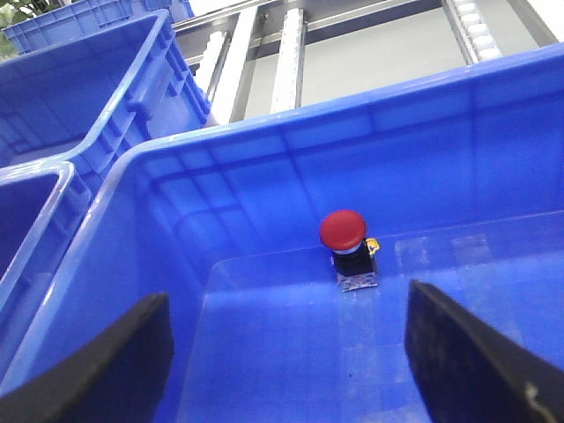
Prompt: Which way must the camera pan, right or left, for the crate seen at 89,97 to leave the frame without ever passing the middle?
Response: Right

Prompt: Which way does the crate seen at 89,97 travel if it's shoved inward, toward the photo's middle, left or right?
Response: Right

